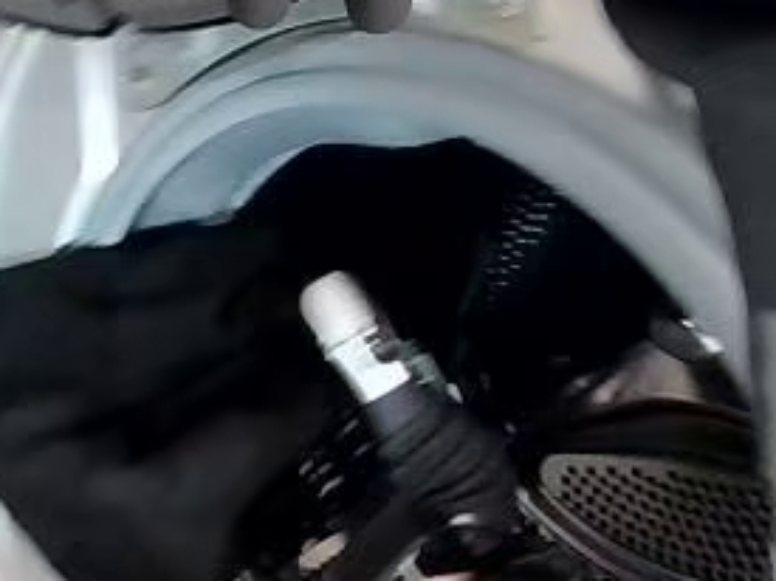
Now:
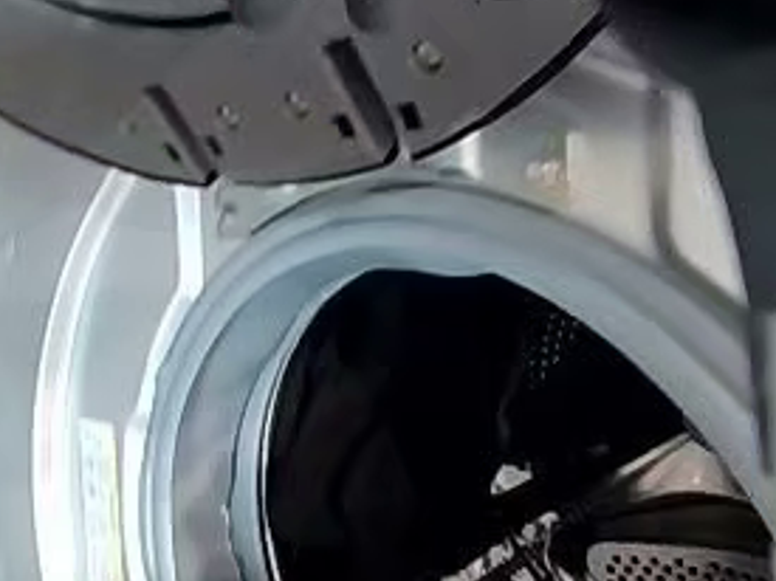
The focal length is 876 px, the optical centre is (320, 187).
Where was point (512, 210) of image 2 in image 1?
[475, 53]
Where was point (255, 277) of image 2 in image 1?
[173, 150]
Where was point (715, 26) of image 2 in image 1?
on the gripper
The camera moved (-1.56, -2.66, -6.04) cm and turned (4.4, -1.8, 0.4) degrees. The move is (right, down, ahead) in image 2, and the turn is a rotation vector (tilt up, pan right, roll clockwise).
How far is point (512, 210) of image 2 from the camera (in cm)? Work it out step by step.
Same point in image 1: (475, 53)
Lens distortion: small
Corrected for the turn = (475, 53) rotated by (-4.4, 1.8, -0.4) degrees = (501, 119)
Disparity in y = 119 − 210 = -91 px
Pixels from centre = 119 − 187 = -68 px
Depth = (focal length × move down − pixels from centre × move ahead) ÷ disparity = (876 × (-2.66) − (-68) × (-6.04)) ÷ (-91) = (-2330.16 − 410.72) ÷ (-91) = -2740.88 ÷ (-91) = 30.1 cm
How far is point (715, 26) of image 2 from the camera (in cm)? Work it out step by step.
Same point in image 1: it moves with the camera, so can't triangulate
Depth by eye ≈ 6.4 cm
